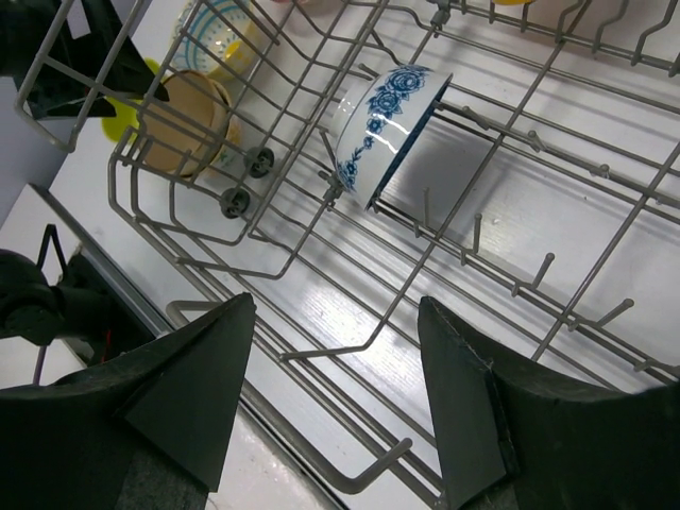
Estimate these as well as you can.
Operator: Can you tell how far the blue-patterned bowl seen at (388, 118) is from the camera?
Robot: 10.5 inches.
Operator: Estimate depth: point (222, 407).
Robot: 4.5 inches.
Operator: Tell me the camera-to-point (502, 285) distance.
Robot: 13.2 inches.
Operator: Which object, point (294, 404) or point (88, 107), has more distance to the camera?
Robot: Point (294, 404).
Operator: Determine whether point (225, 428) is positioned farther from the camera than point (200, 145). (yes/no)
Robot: No.
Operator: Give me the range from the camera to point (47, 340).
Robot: 17.9 inches.
